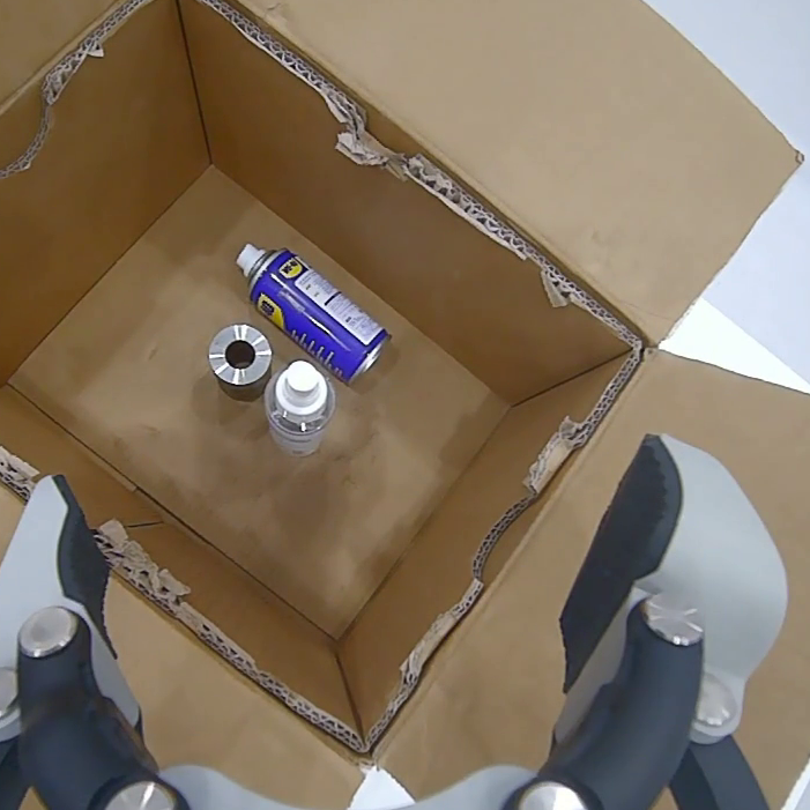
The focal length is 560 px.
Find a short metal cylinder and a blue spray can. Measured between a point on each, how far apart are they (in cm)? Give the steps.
Short metal cylinder: at (237, 354), depth ≈ 35.9 cm
Blue spray can: at (325, 324), depth ≈ 36.2 cm
Offset across the image ≈ 5.9 cm
Depth offset = 36.2 − 35.9 = 0.3 cm
Straight-line distance = √(offset across the image² + depth offset²) = √(5.9² + 0.3²) = 5.9 cm
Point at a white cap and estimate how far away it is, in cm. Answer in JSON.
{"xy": [299, 387], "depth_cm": 27.3}
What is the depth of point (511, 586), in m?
0.239
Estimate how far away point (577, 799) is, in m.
0.058
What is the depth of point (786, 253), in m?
1.243
